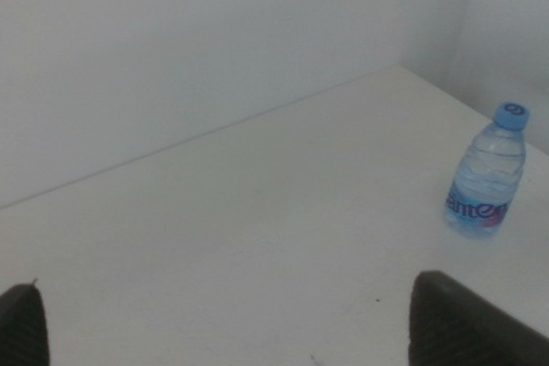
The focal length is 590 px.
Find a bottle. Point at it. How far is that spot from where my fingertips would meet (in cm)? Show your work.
Where the fingertips would meet: pixel (235, 314), depth ~ 11.9 cm
Bottle: pixel (487, 178), depth ~ 61.9 cm
Ahead = object depth - fingertip depth = 61.9 - 11.9 = 50.0 cm
Right of the fingertips ~ 27.6 cm
Down from the fingertips ~ -2.1 cm
Distance = sqrt(ahead**2 + right**2 + down**2) = sqrt(50.0**2 + 27.6**2 + (-2.1)**2) = 57.2 cm
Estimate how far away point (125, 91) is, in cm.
71.8
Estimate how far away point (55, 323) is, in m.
0.61
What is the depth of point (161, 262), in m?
0.67
